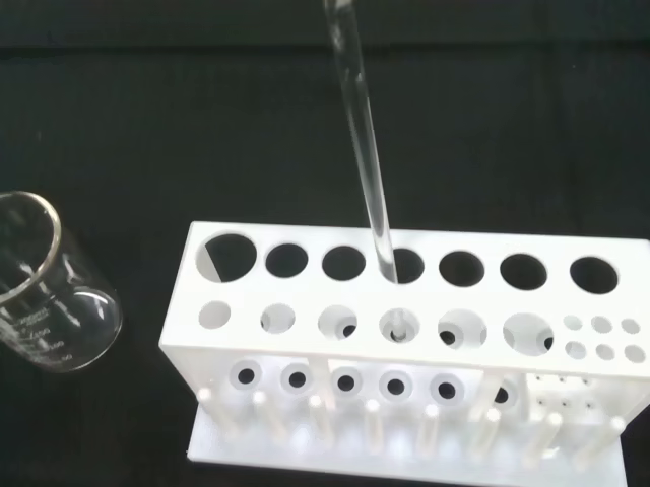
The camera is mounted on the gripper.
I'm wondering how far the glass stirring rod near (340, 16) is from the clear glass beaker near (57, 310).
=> Around 23.6 cm, point to point.
